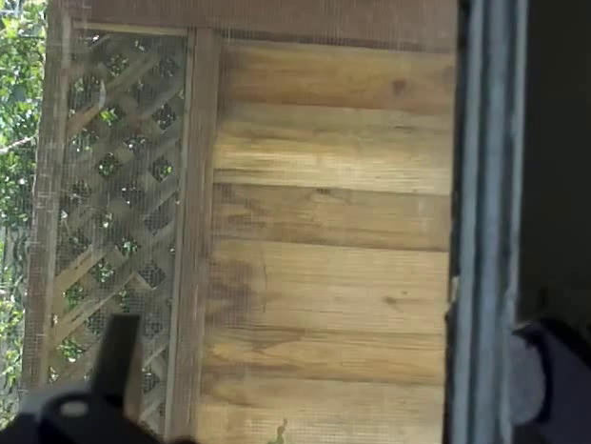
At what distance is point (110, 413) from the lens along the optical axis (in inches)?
4.35

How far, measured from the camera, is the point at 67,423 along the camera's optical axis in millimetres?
107

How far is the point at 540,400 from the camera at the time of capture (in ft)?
0.515

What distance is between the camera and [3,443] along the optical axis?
0.109 metres

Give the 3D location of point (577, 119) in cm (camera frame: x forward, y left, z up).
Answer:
(17.5, -6.4, 2.3)

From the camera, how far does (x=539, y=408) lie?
0.516 ft

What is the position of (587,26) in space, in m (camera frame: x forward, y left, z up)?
(0.177, -0.067, 0.045)

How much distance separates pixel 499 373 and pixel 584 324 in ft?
0.071

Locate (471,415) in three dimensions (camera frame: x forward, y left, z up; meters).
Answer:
(0.178, -0.043, -0.048)

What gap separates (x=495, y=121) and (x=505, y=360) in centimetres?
5.9

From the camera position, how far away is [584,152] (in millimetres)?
174

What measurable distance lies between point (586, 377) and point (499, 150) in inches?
2.40

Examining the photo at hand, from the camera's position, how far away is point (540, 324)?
160 millimetres

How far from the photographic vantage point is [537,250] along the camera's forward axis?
169 millimetres

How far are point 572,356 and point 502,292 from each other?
27 mm

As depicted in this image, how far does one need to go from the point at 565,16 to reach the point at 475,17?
0.025 m

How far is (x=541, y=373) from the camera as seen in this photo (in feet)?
0.519
